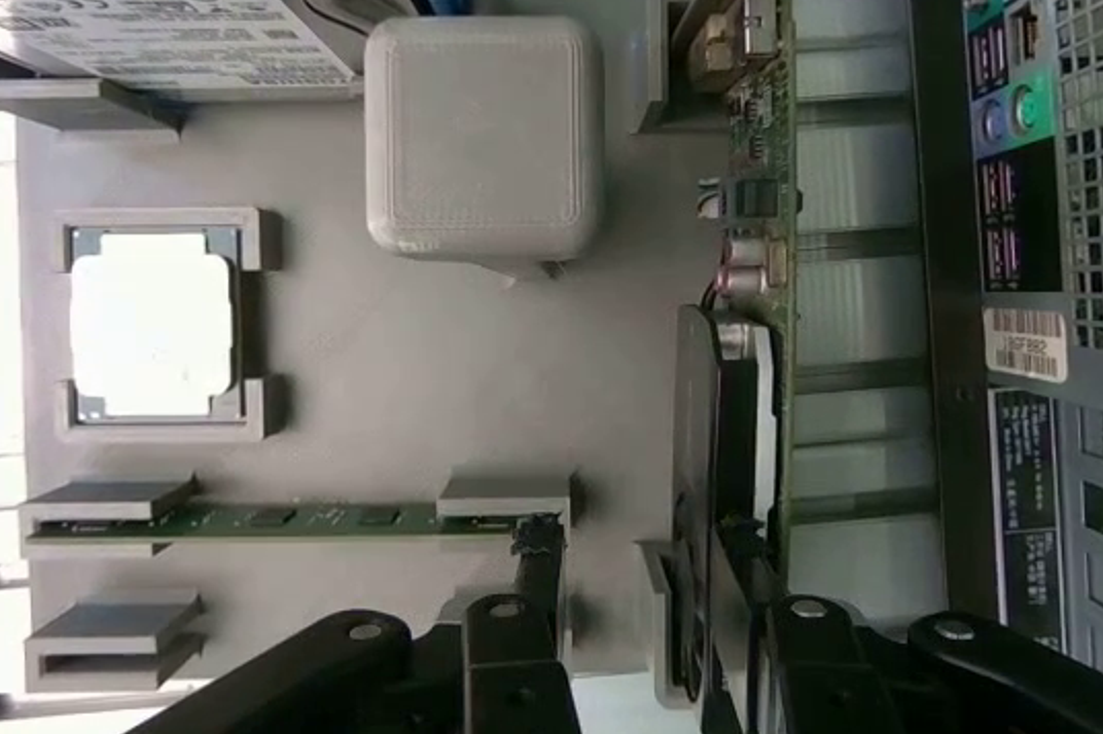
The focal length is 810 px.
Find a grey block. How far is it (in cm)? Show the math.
Pixel: (484, 136)
Edges: (484, 17), (484, 264)
Size in the image = 264 - 17 = 247 px
Actual size ≈ 2.9 cm
Distance from the camera = focal length * actual size / size in the image = 810 * 2.9 / 247 = 9.5 cm
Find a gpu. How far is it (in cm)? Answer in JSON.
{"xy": [739, 404], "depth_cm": 16.1}
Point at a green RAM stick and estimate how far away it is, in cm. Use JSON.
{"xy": [301, 517], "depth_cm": 22.5}
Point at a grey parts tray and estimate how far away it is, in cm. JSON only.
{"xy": [414, 404], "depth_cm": 23.5}
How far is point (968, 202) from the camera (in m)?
0.225
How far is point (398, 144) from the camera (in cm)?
9.6
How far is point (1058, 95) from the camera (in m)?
0.185
